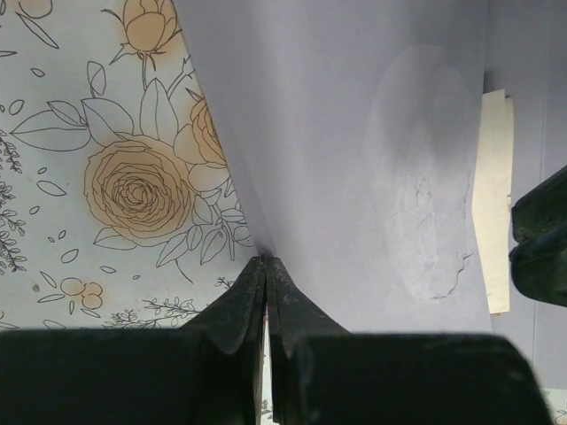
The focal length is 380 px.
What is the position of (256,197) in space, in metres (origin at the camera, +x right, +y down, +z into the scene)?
(-0.010, -0.005, 0.140)

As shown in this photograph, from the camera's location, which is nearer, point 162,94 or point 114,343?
point 114,343

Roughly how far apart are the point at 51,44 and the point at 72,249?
72mm

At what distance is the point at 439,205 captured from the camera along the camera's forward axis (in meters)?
0.145

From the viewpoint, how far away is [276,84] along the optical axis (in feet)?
0.407

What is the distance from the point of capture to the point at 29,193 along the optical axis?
0.133m

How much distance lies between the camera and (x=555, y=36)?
0.125m

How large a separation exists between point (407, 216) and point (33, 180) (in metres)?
0.137

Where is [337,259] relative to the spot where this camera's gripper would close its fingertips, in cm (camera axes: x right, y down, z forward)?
(2.8, -0.1, 0.4)

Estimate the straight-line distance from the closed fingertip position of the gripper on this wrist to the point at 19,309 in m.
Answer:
0.104

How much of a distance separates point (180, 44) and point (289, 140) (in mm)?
46

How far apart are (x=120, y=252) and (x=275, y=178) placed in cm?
6.7

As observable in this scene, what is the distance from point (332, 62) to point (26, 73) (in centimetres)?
9.7

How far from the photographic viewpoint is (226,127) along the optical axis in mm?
129

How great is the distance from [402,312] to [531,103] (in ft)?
0.307

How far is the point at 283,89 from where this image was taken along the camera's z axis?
4.92 inches

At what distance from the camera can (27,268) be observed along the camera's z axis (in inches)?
5.70

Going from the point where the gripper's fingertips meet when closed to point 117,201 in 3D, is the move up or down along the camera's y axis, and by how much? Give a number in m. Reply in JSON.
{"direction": "up", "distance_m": 0.024}

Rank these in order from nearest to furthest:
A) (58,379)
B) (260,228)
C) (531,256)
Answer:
(58,379)
(531,256)
(260,228)

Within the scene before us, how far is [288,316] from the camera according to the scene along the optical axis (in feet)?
0.280

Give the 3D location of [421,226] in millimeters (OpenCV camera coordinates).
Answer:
(53, 5, 149)

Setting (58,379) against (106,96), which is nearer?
(58,379)

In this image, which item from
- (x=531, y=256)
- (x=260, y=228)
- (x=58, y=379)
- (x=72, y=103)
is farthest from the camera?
(x=260, y=228)

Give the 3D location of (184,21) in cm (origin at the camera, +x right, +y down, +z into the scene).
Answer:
(-3.0, -5.8, 11.5)

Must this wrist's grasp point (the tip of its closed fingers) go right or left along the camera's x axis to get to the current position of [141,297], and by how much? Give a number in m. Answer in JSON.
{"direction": "left", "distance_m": 0.052}

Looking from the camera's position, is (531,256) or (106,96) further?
(106,96)

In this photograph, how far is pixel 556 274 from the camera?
0.079 m
